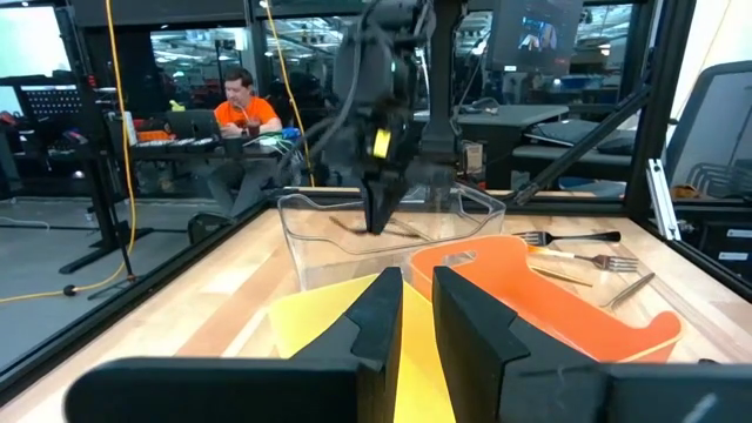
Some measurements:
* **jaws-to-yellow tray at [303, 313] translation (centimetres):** left 8.2; down 15.2; forward 20.7
